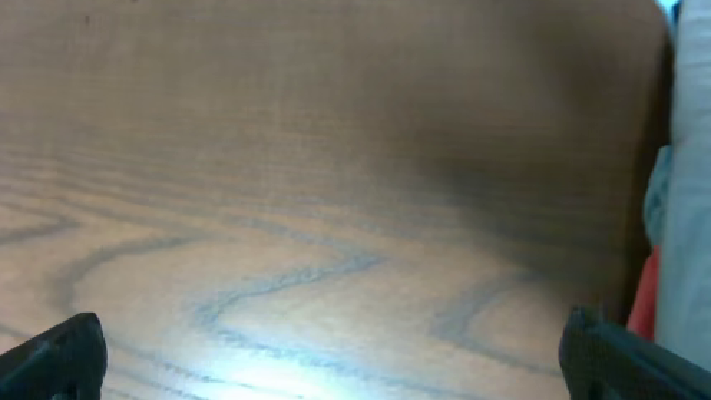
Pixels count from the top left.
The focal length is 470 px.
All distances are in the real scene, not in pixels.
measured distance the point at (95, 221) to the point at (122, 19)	14.1 cm
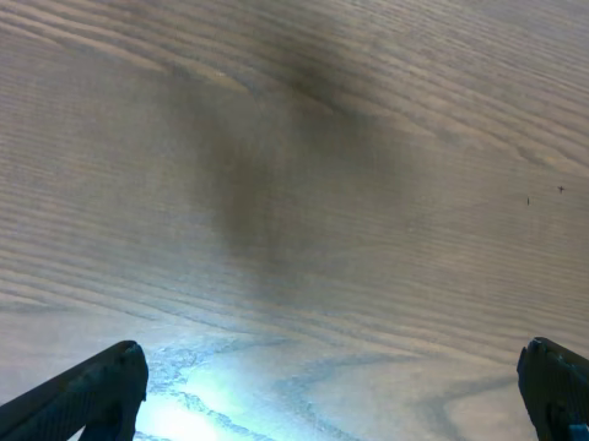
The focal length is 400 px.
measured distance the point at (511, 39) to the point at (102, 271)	39.6 cm
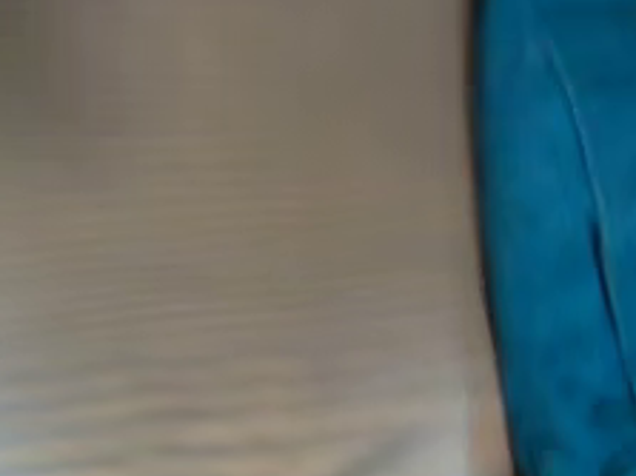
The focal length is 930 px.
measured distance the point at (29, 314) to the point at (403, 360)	13.5 cm
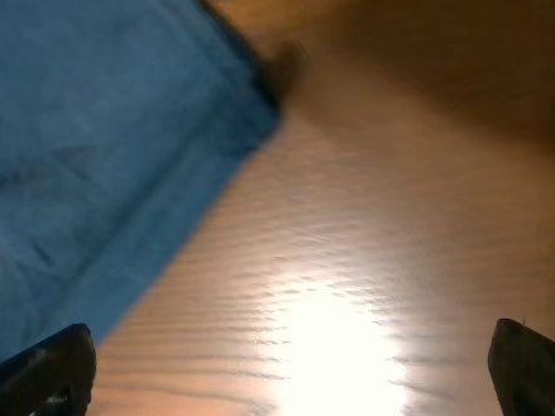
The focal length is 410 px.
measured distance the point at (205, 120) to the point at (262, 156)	3.2 cm
